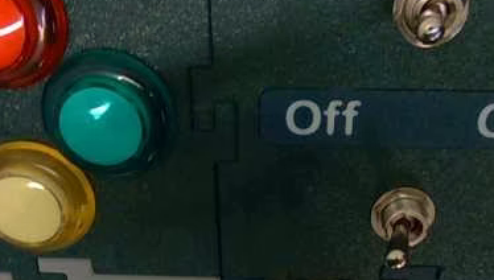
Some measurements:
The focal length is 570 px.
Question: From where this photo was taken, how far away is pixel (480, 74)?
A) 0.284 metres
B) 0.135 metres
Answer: B

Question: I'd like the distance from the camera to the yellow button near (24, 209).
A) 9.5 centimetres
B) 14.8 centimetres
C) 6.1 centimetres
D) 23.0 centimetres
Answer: B

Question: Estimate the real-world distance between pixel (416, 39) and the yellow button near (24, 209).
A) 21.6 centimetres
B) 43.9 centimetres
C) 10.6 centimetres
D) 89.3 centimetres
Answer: C

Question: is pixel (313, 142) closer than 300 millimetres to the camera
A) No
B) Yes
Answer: B

